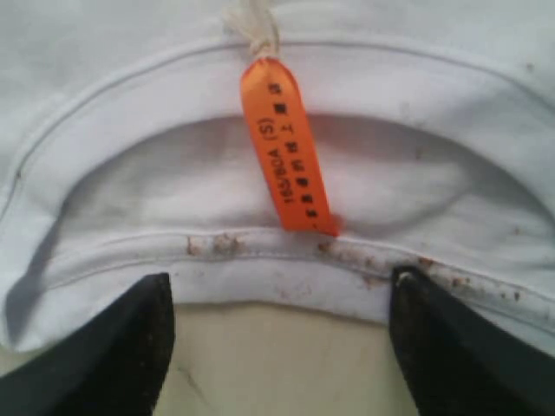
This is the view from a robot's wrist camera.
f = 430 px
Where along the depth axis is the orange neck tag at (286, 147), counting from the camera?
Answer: 0.103 m.
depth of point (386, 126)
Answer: 0.105 m.
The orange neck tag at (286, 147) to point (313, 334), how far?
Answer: 0.061 m.
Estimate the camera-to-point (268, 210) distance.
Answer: 0.119 m.
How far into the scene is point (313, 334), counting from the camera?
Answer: 0.130 m.
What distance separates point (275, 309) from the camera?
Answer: 0.129 m.
